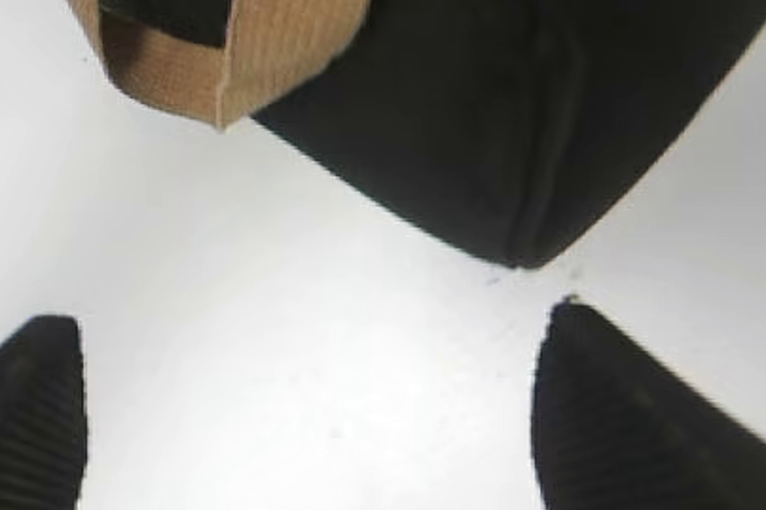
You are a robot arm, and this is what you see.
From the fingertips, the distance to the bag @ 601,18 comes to 19 cm.
